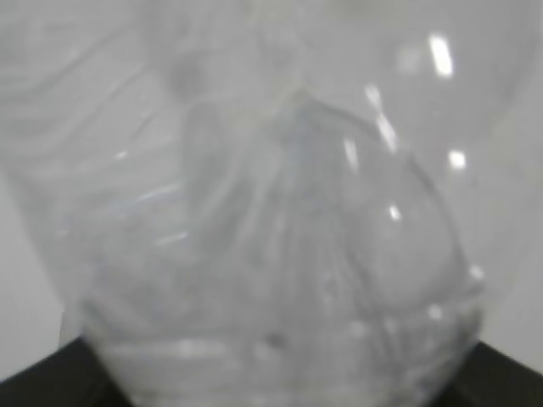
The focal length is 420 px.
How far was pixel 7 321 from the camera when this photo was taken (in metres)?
0.33

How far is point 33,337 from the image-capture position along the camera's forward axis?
35.4 centimetres

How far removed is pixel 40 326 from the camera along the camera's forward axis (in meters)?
0.36
